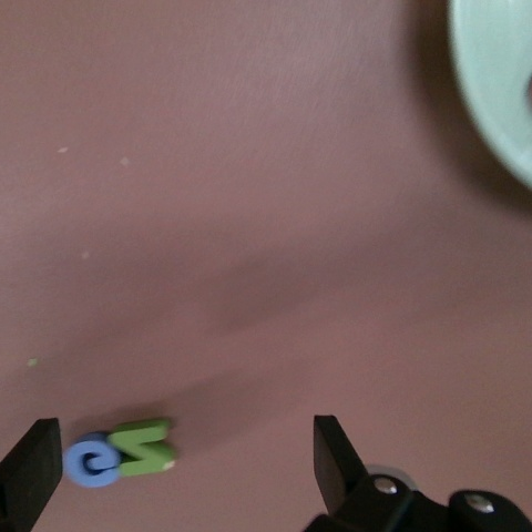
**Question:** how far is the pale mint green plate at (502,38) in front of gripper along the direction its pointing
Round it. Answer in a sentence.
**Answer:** Projected onto the approach axis, the distance from the fingertips to the pale mint green plate at (502,38) comes to 2 in.

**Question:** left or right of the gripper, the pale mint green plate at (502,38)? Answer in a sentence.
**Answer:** Compared with the jaws, the pale mint green plate at (502,38) is off to the right.

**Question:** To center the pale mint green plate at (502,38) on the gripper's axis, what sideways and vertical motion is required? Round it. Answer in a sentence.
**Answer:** The alignment correction needed for the pale mint green plate at (502,38) in gripper coordinates is 6 in right and 6 in up.

